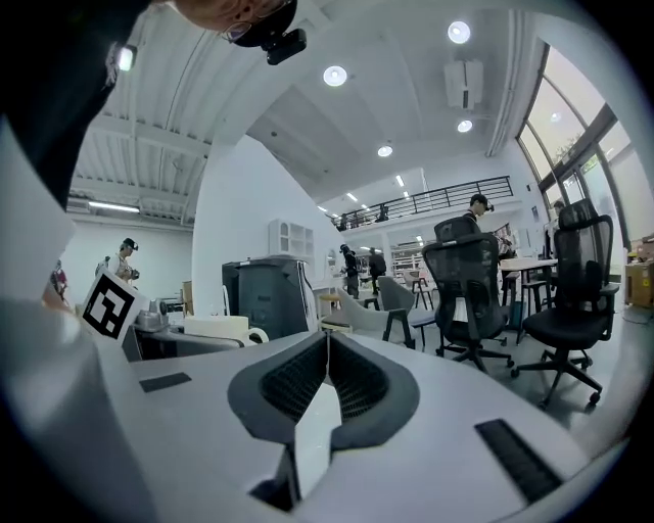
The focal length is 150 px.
Which is at less depth: the surface at <379, 179> or the surface at <216, 258>? -> The surface at <216, 258>
Which is at less depth: the surface at <417, 175> or the surface at <206, 279>? -> The surface at <206, 279>
Which is at less depth: the surface at <288, 152> or the surface at <385, 189>? -> The surface at <288, 152>
